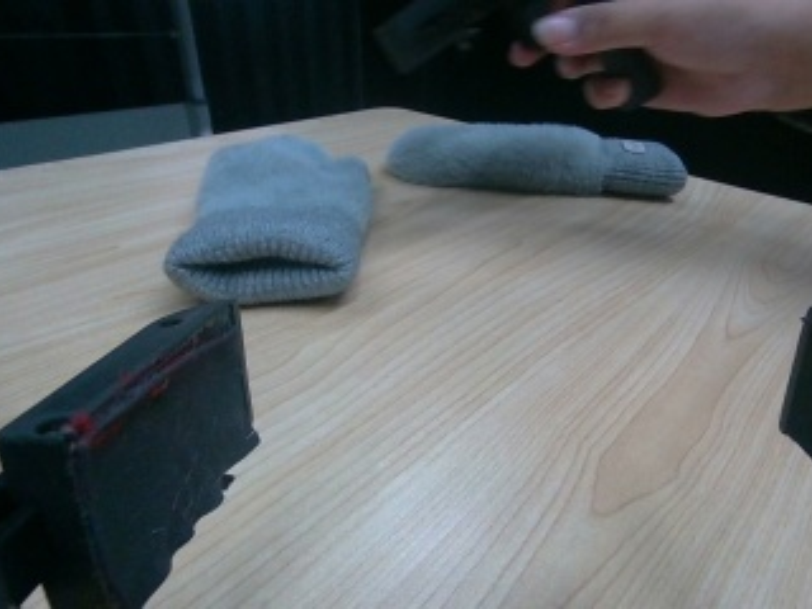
[request] Report the longest visible dimension of the mitten @ [549, 158]. Roughly is fine. Say it as you would aloud.
[reply] two hundred sixteen millimetres
